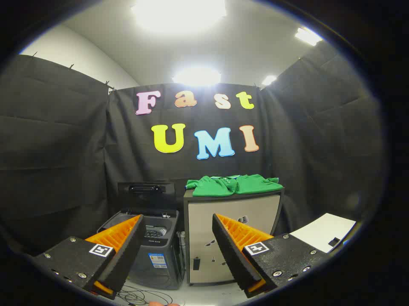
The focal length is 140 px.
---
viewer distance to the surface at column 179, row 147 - 1278mm
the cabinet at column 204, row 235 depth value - 433mm
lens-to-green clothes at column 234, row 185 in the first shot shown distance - 467mm
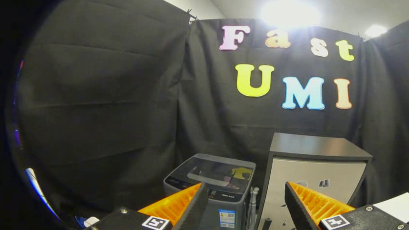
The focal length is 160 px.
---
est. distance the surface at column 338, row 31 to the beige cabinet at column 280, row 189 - 1685mm
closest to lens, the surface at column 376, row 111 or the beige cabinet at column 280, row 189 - the beige cabinet at column 280, row 189
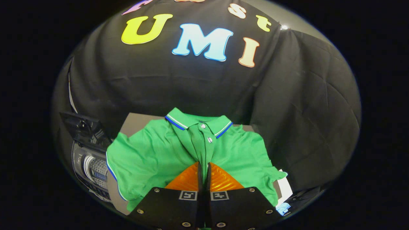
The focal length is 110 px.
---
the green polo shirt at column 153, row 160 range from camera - 169mm
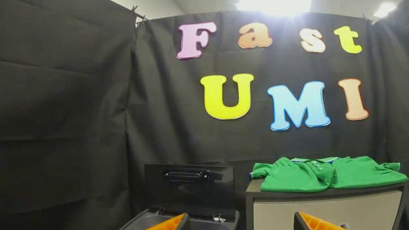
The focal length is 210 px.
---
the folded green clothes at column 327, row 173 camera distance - 383mm
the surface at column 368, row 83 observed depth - 1046mm
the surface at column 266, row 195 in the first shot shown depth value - 442mm
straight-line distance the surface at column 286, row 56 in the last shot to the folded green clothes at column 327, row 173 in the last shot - 1067mm
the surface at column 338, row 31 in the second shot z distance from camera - 944mm
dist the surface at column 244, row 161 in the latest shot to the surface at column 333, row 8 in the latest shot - 2988mm
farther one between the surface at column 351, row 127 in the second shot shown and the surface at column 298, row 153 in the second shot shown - the surface at column 351, row 127 in the second shot shown
